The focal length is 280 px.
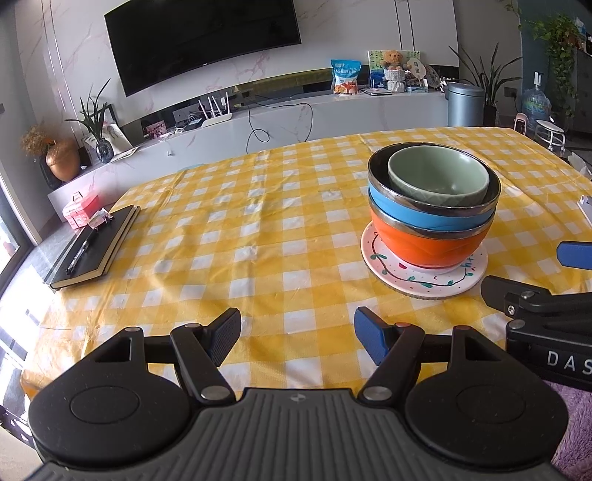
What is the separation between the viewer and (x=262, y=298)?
289 millimetres

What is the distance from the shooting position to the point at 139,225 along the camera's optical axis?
0.47m

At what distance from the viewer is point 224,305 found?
0.953 feet

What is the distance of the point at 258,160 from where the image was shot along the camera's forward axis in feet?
1.94

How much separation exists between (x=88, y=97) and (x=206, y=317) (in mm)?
2148

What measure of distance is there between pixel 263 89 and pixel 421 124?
106.1 centimetres

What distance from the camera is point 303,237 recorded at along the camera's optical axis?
356mm

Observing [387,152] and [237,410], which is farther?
[387,152]

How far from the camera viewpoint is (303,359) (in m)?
0.23

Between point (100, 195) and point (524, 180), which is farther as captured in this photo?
point (100, 195)

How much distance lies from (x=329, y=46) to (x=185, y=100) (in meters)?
1.01

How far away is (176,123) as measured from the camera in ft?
5.46

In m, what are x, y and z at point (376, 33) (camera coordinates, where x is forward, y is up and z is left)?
(1.349, 1.398, -0.520)

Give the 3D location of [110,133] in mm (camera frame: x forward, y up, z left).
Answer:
(1522, 818, 1335)

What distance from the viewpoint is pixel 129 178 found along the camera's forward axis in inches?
63.40

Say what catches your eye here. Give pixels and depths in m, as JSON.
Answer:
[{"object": "black notebook", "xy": [94, 245], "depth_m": 0.406}]

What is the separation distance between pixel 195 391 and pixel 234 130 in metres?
1.67

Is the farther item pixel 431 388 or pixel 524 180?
pixel 524 180
